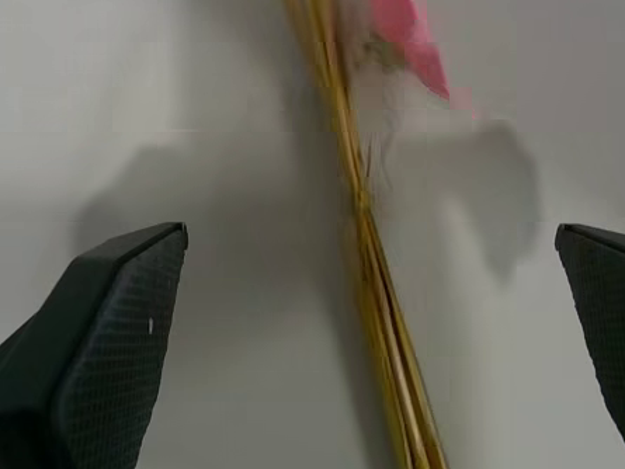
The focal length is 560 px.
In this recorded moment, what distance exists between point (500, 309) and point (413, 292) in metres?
0.022

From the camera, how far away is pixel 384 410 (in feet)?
0.420

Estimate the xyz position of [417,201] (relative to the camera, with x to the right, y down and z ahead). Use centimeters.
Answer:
(2.5, -0.8, 13.0)

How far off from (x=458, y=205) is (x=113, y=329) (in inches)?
3.44

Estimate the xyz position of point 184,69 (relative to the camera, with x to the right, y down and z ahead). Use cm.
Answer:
(-2.8, -3.7, 12.3)

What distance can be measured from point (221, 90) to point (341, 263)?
0.048 m

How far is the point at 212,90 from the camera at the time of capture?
124mm

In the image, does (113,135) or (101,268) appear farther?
(113,135)

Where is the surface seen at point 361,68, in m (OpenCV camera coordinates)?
(0.011, -0.038, 0.123)

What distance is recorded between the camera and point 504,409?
129mm

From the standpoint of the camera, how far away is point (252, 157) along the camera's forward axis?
0.124 metres

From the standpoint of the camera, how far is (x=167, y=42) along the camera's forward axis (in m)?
0.123

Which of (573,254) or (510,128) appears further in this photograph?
(510,128)

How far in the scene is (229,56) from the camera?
124 millimetres

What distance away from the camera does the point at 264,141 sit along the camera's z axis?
0.125 m

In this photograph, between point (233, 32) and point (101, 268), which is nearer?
point (101, 268)

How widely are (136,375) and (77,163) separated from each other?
6.0cm

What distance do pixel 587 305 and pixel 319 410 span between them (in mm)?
62

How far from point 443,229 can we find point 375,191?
19mm

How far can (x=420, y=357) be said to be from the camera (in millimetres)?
129

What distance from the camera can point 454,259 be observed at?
0.131 metres
